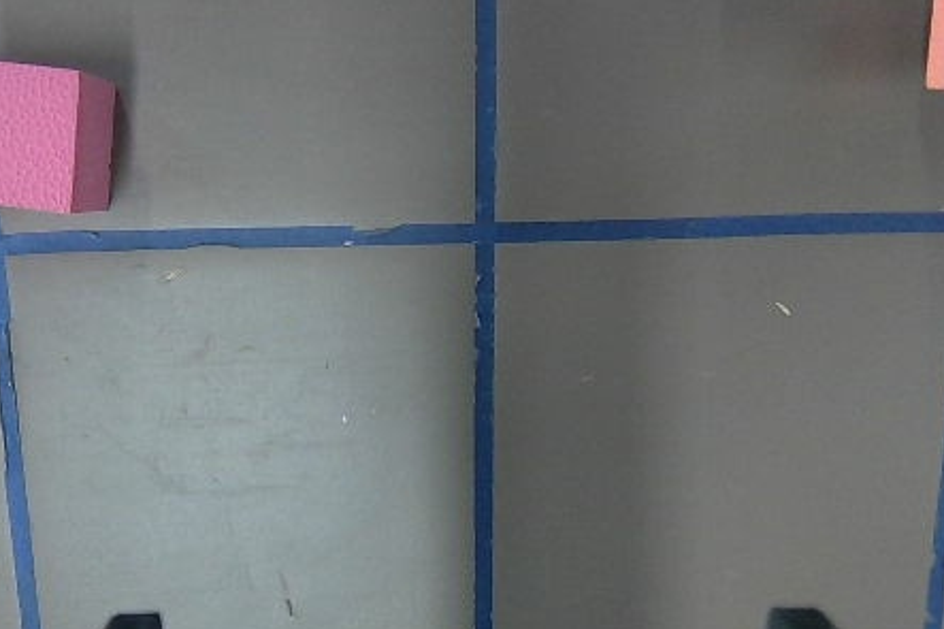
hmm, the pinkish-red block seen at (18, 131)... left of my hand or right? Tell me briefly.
To line up with the pinkish-red block seen at (18, 131), the gripper must shift left.
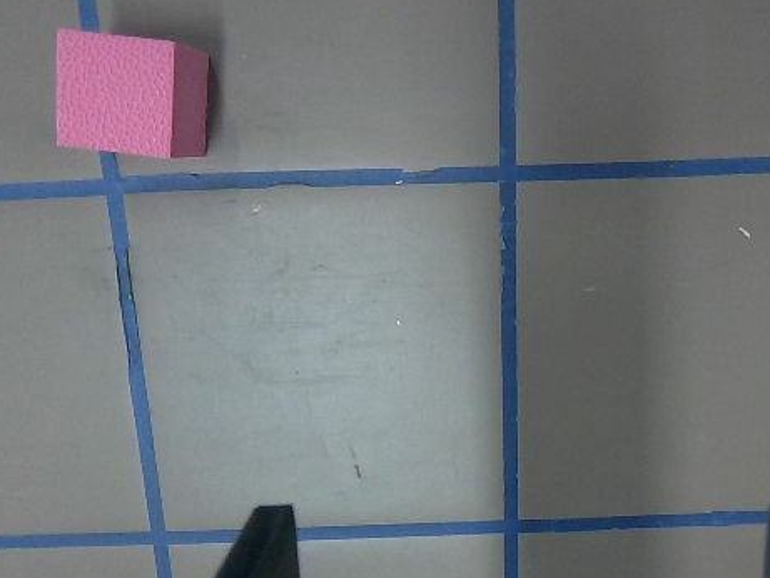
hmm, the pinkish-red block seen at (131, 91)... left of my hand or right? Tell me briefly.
To line up with the pinkish-red block seen at (131, 91), the gripper must shift left.
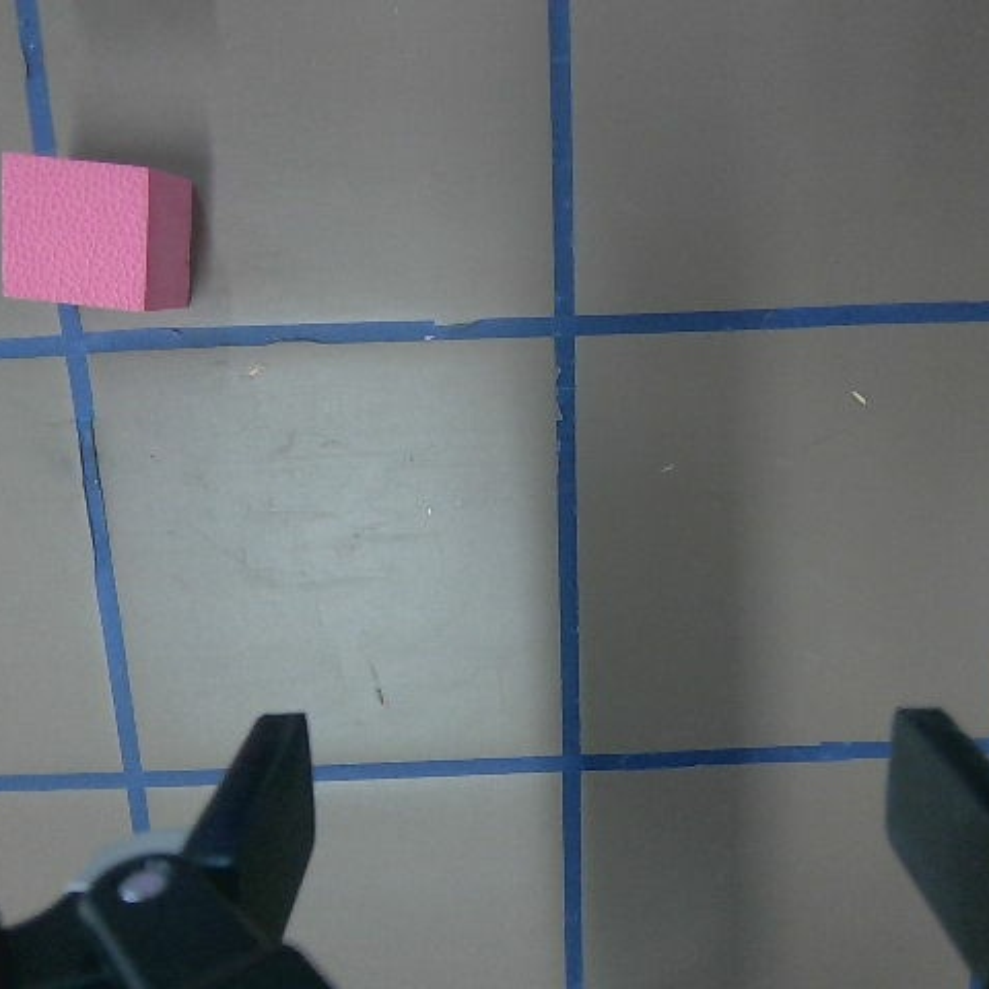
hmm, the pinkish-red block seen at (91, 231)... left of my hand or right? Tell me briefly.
To line up with the pinkish-red block seen at (91, 231), the gripper must shift left.
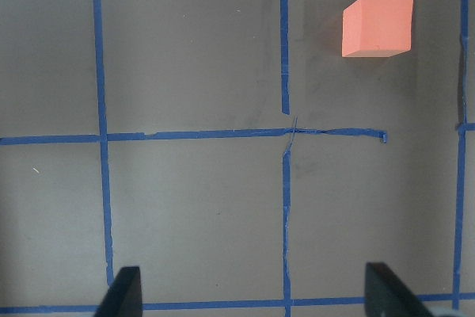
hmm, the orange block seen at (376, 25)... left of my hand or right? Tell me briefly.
To line up with the orange block seen at (376, 25), the gripper must shift right.
